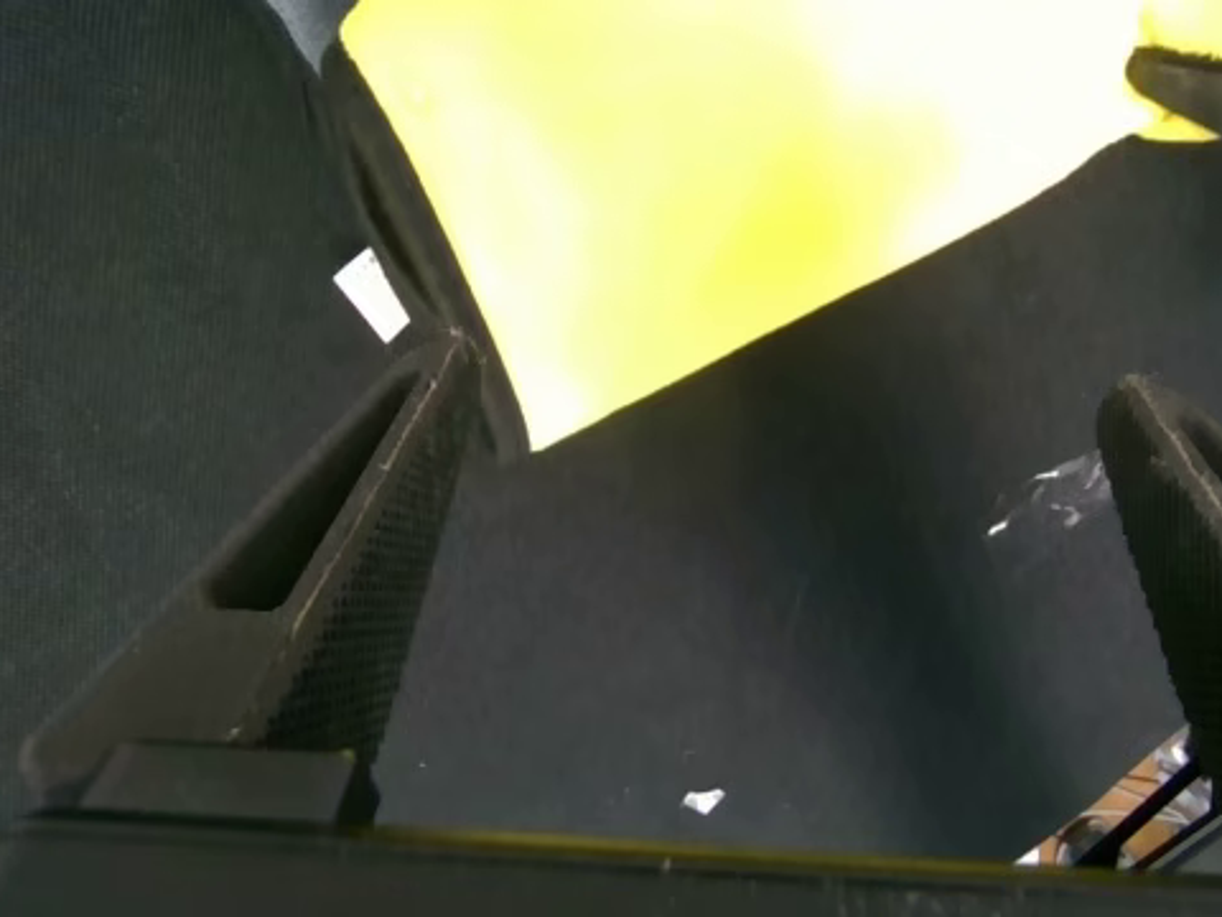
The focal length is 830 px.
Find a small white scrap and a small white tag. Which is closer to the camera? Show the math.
Small white scrap: pixel (701, 801), depth ≈ 31.5 cm
Small white tag: pixel (362, 278), depth ≈ 24.0 cm
Comparison: 24.0 < 31.5
Answer: small white tag
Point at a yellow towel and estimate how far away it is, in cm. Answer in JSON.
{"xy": [696, 161], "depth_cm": 24.4}
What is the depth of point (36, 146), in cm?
21.5
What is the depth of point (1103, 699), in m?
0.353
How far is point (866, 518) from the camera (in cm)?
30.2
